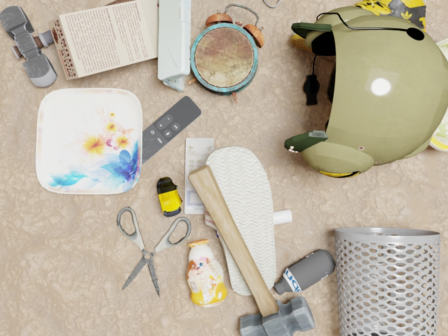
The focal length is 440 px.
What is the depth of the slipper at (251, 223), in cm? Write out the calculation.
Edges: (227, 147), (250, 294)
Physical size parallel to the image plane ≈ 24.8 cm
Size in the image = √((250 − 227)² + (294 − 147)²) = 149 px
Depth = focal length × physical size ÷ size in the image = 440 × 24.8 ÷ 149 = 73.2 cm
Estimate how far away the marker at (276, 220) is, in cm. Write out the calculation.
Edges: (206, 221), (292, 217)
Physical size parallel to the image plane ≈ 15.1 cm
Size in the image = √((292 − 206)² + (221 − 217)²) = 86 px
Depth = focal length × physical size ÷ size in the image = 440 × 15.1 ÷ 86 = 77.3 cm
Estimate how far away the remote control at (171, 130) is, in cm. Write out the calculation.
Edges: (141, 159), (200, 109)
Physical size parallel to the image plane ≈ 13.8 cm
Size in the image = √((200 − 141)² + (159 − 109)²) = 77 px
Depth = focal length × physical size ÷ size in the image = 440 × 13.8 ÷ 77 = 78.9 cm
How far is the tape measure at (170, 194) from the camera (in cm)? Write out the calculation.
Edges: (164, 177), (174, 215)
Physical size parallel to the image plane ≈ 6.8 cm
Size in the image = √((174 − 164)² + (215 − 177)²) = 39 px
Depth = focal length × physical size ÷ size in the image = 440 × 6.8 ÷ 39 = 76.7 cm
